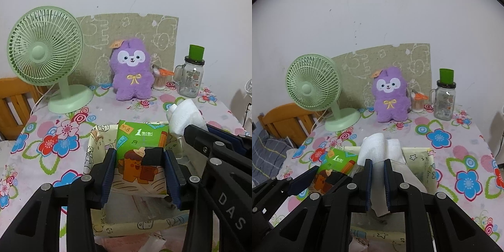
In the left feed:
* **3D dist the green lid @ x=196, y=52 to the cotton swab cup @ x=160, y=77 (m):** 0.163
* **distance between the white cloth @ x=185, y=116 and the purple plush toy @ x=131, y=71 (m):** 0.329
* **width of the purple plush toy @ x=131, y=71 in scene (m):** 0.138
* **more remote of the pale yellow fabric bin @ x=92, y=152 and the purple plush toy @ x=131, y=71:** purple plush toy
